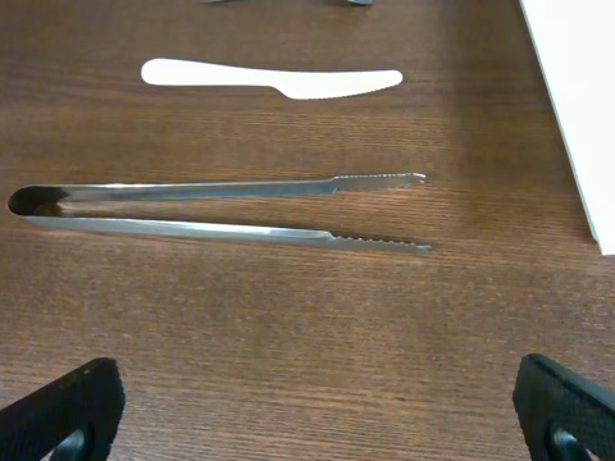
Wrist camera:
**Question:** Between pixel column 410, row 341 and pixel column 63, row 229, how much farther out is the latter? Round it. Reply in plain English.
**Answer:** It's 5 centimetres deeper.

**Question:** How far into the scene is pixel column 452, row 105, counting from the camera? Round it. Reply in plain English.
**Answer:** I'd say 25 centimetres.

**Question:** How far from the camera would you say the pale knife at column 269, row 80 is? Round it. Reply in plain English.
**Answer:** About 27 centimetres from the camera.

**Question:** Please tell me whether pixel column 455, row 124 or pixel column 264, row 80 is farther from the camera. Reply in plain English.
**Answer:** It's pixel column 264, row 80.

